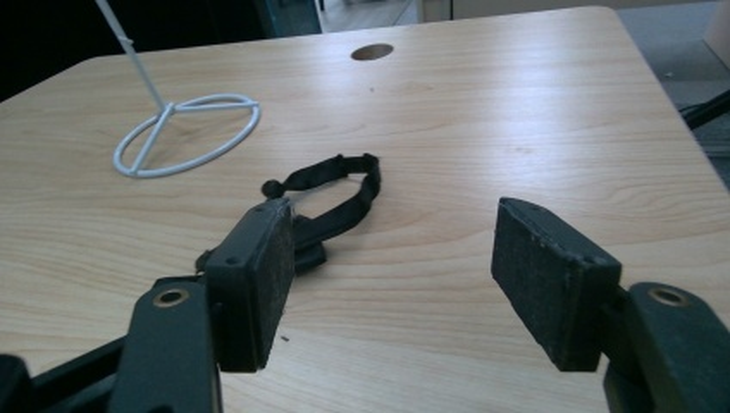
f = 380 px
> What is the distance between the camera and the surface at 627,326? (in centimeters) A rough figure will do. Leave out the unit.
6
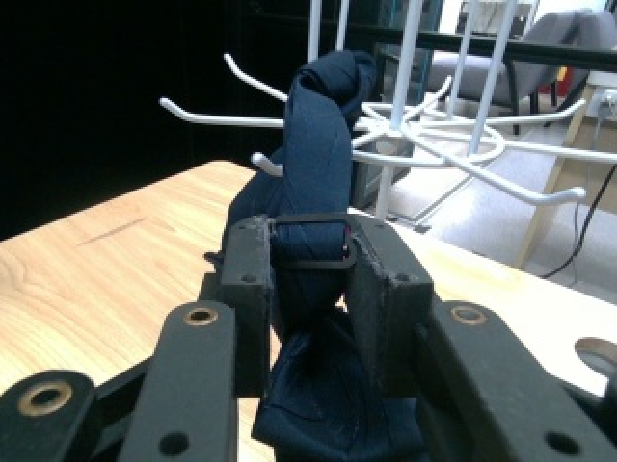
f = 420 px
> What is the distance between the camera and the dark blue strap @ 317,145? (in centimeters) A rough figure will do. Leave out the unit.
13
